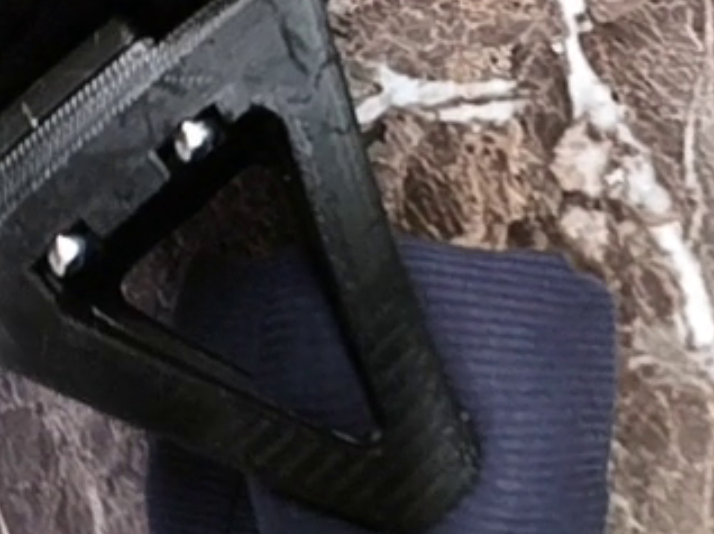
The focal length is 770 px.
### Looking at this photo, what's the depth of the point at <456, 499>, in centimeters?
I'd estimate 10.8cm.

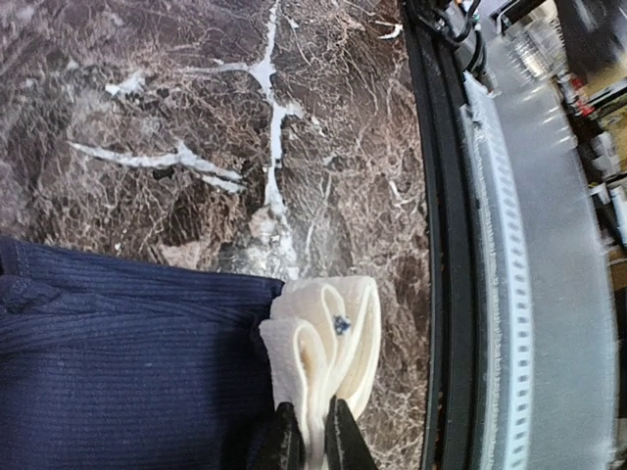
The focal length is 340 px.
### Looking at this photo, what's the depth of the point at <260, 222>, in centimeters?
I'd estimate 13.4cm.

